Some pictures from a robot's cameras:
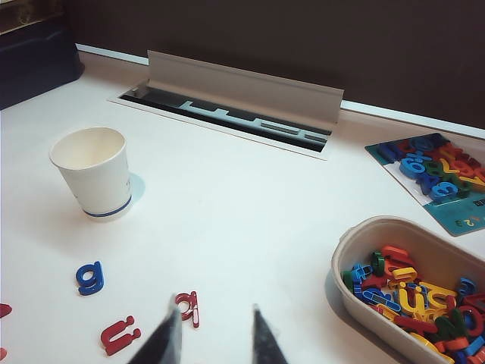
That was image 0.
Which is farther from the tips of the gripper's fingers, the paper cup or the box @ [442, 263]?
paper cup
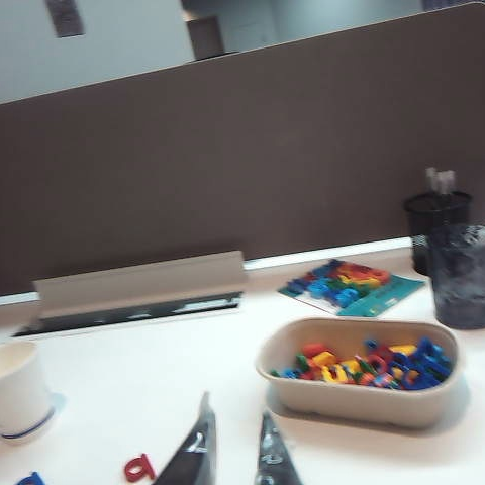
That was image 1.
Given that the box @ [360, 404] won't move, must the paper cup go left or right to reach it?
right
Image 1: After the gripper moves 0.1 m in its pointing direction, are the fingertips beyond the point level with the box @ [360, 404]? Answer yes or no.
no
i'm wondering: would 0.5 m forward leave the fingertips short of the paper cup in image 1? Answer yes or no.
no
